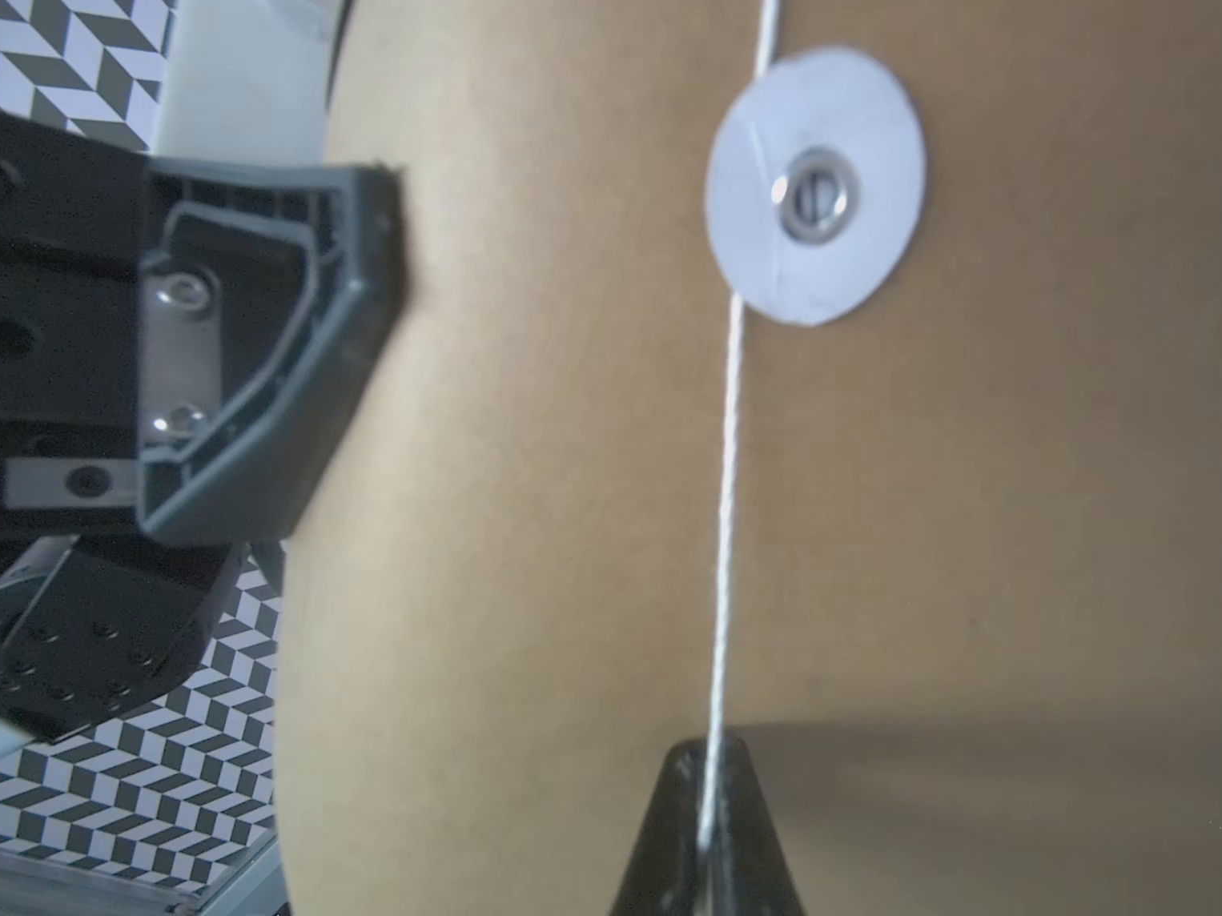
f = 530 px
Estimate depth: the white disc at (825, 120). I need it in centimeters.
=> 6.2
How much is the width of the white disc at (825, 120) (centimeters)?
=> 2.5
